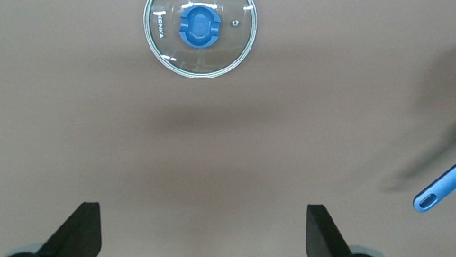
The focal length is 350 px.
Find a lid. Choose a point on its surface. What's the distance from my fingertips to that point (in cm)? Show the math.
Where the fingertips would meet: at (205, 210), depth ≈ 16.4 cm
Lid: at (199, 11), depth ≈ 48.4 cm
Forward = object depth - fingertip depth = 48.4 - 16.4 = 32.0 cm
Right of the fingertips ≈ -2.8 cm
Down from the fingertips ≈ -15.6 cm
Total distance = sqrt(forward^2 + right^2 + down^2) = sqrt(32.0^2 + (-2.8)^2 + (-15.6)^2) = 35.7 cm
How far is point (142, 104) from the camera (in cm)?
56.2
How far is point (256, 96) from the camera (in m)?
0.565
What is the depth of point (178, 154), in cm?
58.6
